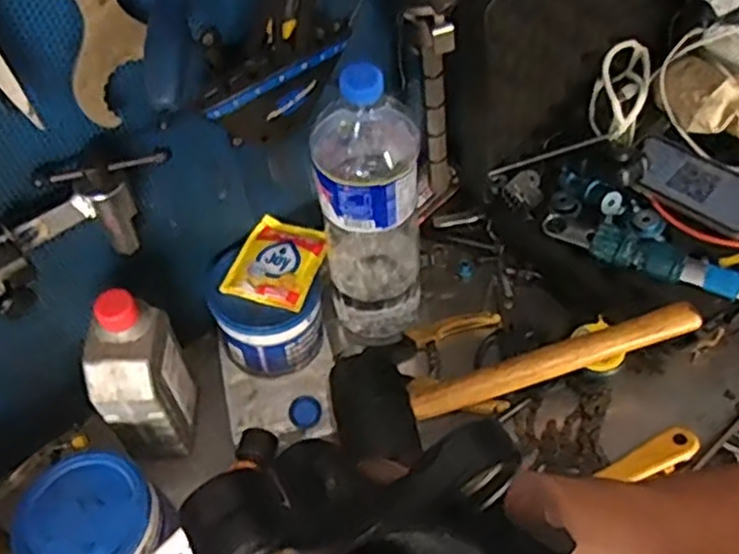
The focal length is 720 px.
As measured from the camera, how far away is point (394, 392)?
653mm

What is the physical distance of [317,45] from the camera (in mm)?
565

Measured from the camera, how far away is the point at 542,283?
2.502 feet

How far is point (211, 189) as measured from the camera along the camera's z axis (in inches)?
25.77

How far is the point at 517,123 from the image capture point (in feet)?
2.542

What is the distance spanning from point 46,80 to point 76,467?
297 mm

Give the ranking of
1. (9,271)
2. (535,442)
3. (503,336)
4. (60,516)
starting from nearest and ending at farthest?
(9,271) → (60,516) → (535,442) → (503,336)

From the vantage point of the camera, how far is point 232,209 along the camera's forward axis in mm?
680

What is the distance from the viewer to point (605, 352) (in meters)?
0.638

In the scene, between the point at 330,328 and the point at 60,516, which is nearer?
the point at 60,516

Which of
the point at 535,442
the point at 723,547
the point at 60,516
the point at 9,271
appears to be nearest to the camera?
the point at 723,547

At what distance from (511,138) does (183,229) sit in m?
0.362

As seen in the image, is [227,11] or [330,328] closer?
[227,11]

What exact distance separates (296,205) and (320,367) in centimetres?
16.4

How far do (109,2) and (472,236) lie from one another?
0.462 metres

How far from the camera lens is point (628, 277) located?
0.693 m

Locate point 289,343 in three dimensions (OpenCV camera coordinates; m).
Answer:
(-0.075, 0.062, 0.678)

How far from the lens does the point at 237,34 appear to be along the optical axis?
548 millimetres

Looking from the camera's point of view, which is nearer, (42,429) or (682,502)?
(682,502)

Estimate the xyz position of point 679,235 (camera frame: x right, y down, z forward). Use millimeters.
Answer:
(313, -42, 719)

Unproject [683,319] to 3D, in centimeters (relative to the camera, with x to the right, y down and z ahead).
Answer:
(28.0, 3.8, 63.6)

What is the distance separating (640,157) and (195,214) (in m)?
0.447

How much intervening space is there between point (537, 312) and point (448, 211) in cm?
15.8
